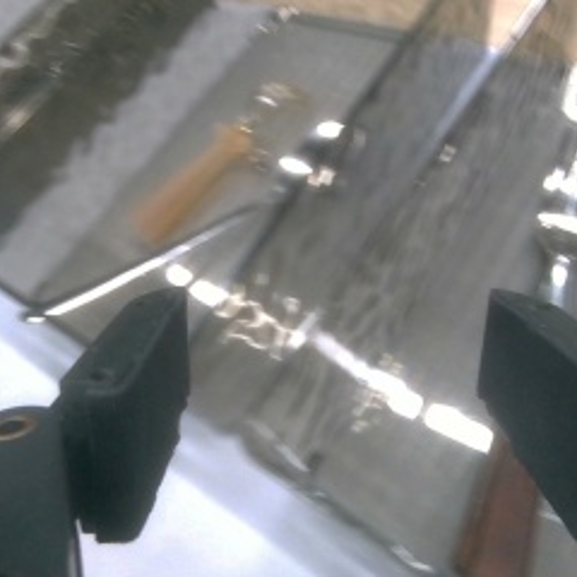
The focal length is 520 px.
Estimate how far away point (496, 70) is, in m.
0.190
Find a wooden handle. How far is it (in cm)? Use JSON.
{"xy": [176, 200], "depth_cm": 27.9}
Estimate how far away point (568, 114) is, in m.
0.262
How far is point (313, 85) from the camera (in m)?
0.314
